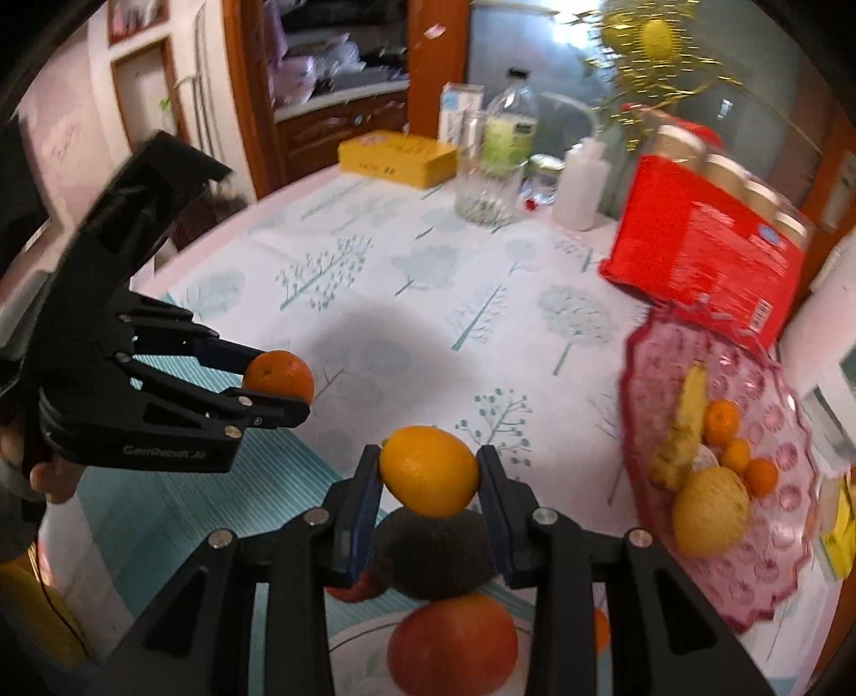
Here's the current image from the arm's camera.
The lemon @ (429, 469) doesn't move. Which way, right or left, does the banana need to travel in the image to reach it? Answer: left
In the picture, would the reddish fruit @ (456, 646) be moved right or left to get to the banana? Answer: right
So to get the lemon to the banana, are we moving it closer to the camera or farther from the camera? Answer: farther
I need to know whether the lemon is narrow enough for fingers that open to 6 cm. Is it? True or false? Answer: true
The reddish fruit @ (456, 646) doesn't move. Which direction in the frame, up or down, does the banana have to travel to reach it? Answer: down
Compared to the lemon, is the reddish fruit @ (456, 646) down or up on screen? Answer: down
